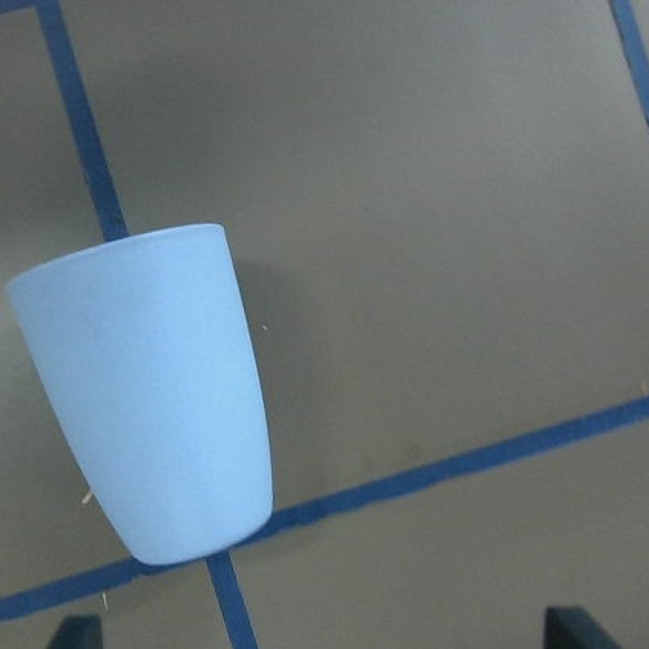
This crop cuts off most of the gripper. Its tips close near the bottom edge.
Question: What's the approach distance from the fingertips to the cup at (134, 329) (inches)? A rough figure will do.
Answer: The forward distance from the fingertips along the gripper's axis to the cup at (134, 329) is 3 inches.

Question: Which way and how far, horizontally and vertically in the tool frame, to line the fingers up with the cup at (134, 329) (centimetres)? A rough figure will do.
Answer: To line the gripper up with the cup at (134, 329) in its own frame, it should move 5 centimetres left and 6 centimetres up.

